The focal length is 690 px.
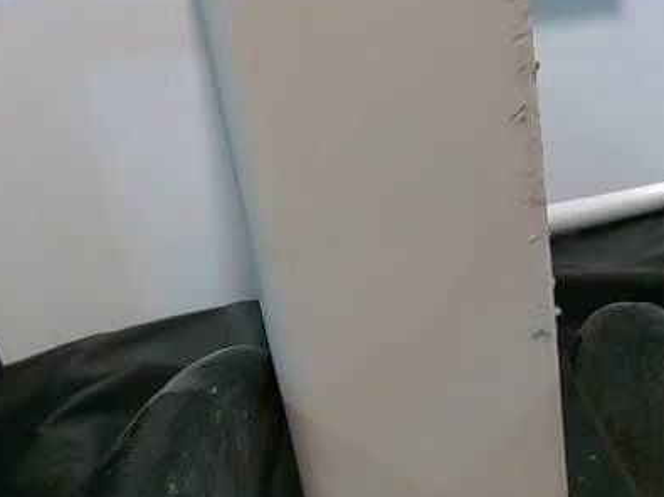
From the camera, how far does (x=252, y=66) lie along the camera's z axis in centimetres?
8.0

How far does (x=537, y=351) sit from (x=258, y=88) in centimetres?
4.7

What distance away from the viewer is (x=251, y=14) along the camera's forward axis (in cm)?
7.9

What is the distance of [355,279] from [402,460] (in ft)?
0.08

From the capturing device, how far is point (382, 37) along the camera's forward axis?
7.8 centimetres

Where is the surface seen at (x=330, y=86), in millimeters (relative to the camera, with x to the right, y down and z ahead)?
(0, -18, 79)

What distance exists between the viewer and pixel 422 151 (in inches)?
3.17

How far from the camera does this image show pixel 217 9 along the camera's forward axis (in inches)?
3.12

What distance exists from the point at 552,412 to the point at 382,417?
23mm

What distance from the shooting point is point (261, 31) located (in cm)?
7.9

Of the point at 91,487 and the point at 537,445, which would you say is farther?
the point at 537,445

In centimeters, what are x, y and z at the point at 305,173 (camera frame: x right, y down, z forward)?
(-0.3, -0.9, 8.1)

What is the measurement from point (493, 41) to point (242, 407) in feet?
0.17

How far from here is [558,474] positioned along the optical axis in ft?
0.30

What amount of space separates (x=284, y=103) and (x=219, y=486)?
43mm

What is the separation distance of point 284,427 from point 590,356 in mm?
45

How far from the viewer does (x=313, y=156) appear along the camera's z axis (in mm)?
81

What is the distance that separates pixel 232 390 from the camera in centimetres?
8.3

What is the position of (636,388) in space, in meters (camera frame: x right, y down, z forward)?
(0.039, 0.018, 0.084)
